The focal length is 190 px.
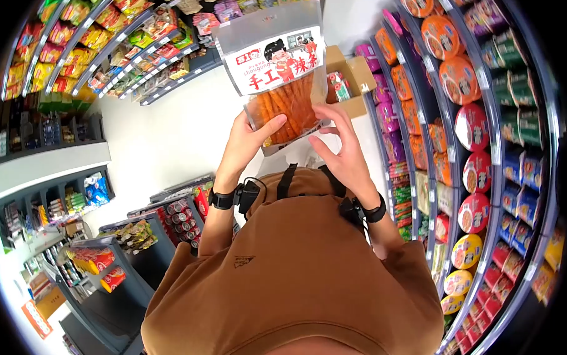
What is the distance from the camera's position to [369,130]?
145.6 cm

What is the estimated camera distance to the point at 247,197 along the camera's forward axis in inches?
14.39

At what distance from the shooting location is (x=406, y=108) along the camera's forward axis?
2.970 feet

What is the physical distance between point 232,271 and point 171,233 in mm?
1230

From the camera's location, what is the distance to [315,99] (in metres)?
0.322

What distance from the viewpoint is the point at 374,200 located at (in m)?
0.327

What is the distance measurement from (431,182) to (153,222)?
1.486 metres

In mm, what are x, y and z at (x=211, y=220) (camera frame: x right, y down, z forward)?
(-145, 88, 367)

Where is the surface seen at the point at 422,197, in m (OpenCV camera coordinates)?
(0.853, 0.118, 0.960)

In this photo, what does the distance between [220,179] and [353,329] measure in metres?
0.299

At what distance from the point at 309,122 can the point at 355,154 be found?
0.347 feet

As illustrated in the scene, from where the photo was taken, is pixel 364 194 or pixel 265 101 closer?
pixel 265 101

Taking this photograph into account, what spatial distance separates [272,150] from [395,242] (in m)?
0.331

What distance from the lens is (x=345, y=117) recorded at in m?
0.298

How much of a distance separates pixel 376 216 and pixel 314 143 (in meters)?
0.180

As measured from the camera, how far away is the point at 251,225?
14.18 inches

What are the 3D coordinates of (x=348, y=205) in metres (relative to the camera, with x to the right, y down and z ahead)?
(0.128, 0.055, 0.364)

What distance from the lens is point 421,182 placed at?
93.5cm

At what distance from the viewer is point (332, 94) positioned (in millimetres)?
1212
